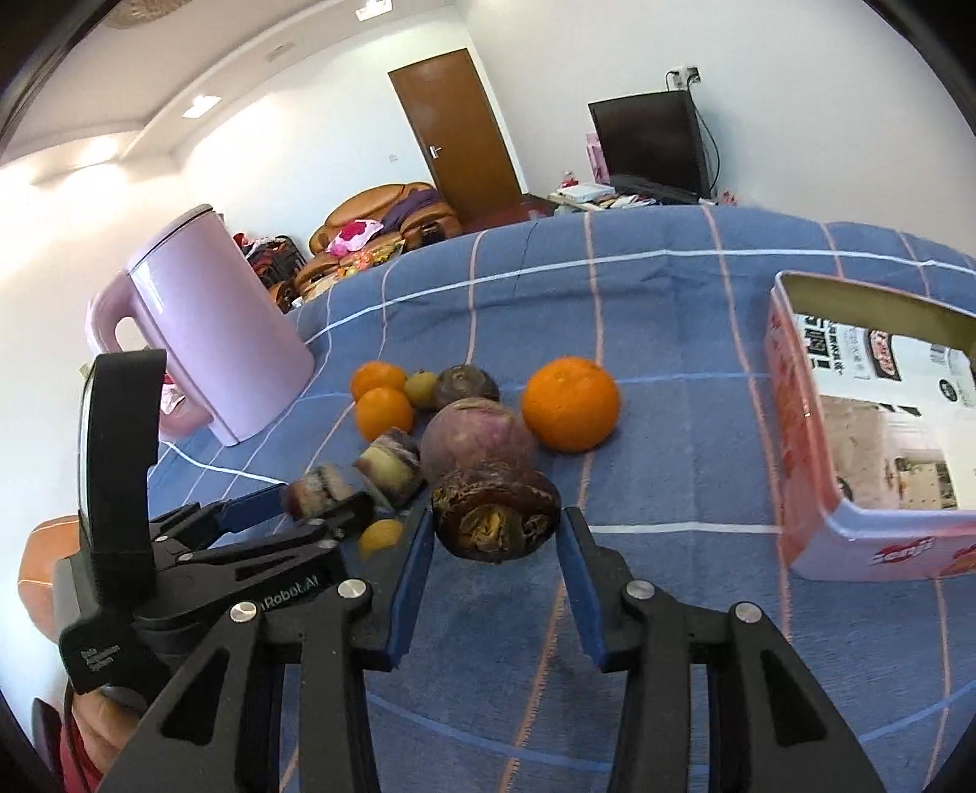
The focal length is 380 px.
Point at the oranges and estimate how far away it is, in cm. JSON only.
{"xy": [571, 403], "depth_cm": 16.1}
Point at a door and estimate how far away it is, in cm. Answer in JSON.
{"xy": [458, 135], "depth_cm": 313.9}
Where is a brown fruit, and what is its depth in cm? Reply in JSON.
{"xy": [495, 519], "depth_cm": 10.6}
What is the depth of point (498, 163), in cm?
341.3
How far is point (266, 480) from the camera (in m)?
0.240
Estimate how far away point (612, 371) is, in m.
0.207
